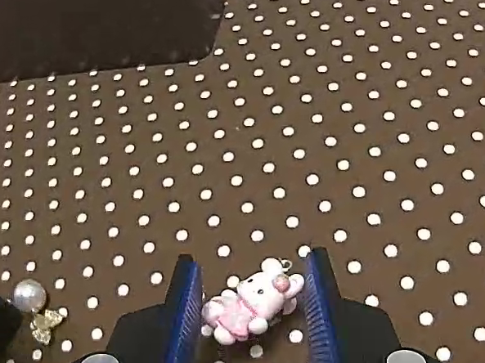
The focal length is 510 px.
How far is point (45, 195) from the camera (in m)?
0.191
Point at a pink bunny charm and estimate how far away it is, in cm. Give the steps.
Position in the image: (240, 313)
Edges: (238, 284), (268, 326)
Size in pixels = sqrt((268 - 238)^2 + (326 - 284)^2) = 52 px
Physical size: about 1.3 cm
Depth = focal length * physical size / size in pixels = 510 * 1.3 / 52 = 12.8 cm
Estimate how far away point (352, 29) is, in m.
0.211
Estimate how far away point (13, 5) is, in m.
0.207
